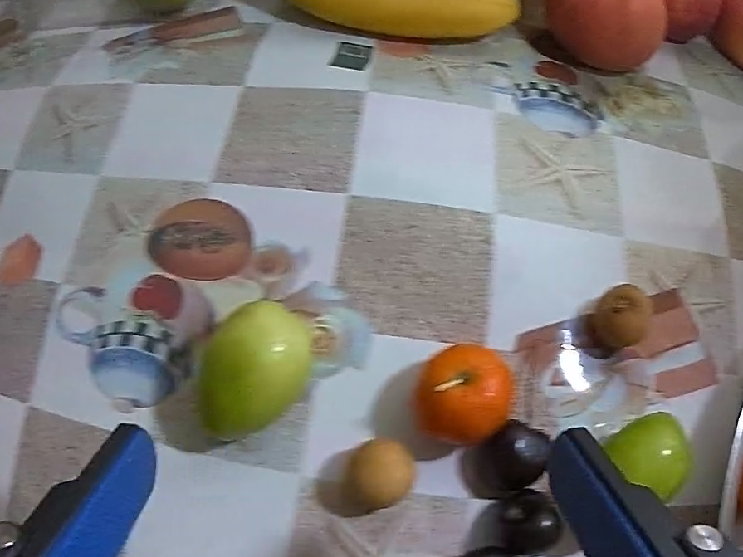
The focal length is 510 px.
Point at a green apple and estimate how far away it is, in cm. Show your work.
Pixel: (257, 356)
Endpoints: (254, 301), (254, 432)
Span in pixels = 432 − 301 = 131 px
True span ≈ 4.7 cm
Depth = focal length × true span / span in pixels = 510 × 4.7 / 131 = 18.3 cm
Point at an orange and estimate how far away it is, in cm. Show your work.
Pixel: (465, 386)
Endpoints: (455, 443), (472, 343)
Span in pixels = √((472 − 455)² + (443 − 343)²) = 101 px
True span ≈ 3.7 cm
Depth = focal length × true span / span in pixels = 510 × 3.7 / 101 = 18.7 cm
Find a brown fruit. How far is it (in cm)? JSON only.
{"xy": [622, 315], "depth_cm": 18.5}
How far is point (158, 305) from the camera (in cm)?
21.9
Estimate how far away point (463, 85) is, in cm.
25.4
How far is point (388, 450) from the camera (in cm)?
17.4
